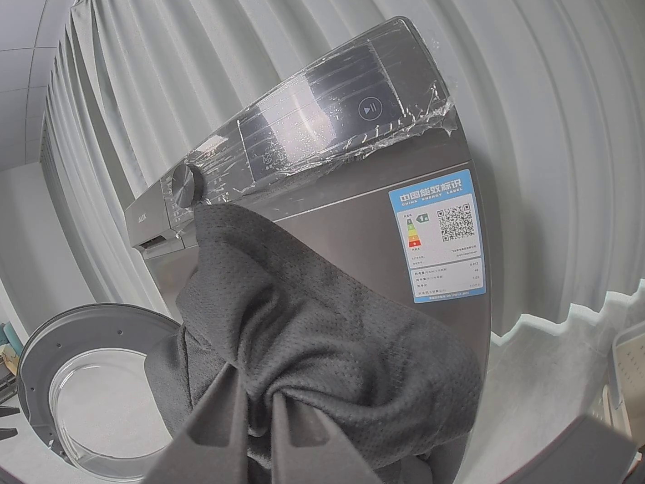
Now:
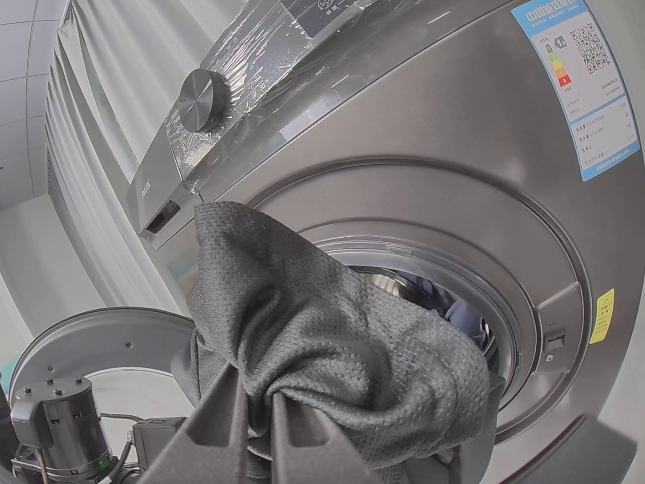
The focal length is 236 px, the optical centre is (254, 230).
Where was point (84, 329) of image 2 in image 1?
[88, 319]
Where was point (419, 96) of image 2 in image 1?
[312, 232]
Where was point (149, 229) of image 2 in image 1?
[142, 245]
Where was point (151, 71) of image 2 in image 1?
[158, 74]
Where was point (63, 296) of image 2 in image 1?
[45, 266]
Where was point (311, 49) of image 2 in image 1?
[254, 189]
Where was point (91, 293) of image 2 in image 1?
[73, 267]
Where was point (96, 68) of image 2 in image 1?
[105, 56]
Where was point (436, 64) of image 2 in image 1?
[325, 217]
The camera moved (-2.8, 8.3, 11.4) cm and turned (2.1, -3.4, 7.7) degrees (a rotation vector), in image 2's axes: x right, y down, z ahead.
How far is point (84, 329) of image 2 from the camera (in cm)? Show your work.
In image 1: (88, 319)
Lens distortion: too large to triangulate
Depth ≈ 26.9 cm
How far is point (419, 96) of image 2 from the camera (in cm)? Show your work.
In image 1: (312, 232)
Lens distortion: too large to triangulate
Depth ≈ 11.3 cm
